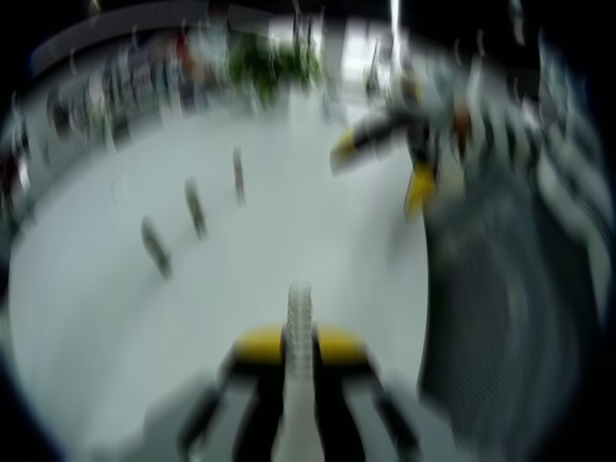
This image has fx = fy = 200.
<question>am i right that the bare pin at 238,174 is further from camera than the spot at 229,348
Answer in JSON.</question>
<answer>{"value": true}</answer>
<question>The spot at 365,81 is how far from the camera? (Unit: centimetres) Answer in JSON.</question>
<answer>{"value_cm": 314.8}</answer>
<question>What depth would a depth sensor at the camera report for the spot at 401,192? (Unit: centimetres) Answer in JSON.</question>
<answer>{"value_cm": 33.5}</answer>
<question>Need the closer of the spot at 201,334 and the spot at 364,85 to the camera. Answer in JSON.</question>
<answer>{"value": "spot at 201,334"}</answer>
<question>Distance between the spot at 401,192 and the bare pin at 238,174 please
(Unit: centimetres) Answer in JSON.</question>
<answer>{"value_cm": 28.1}</answer>
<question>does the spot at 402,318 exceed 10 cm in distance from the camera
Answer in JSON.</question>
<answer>{"value": true}</answer>
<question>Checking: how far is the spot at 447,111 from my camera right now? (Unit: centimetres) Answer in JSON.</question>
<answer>{"value_cm": 15.2}</answer>
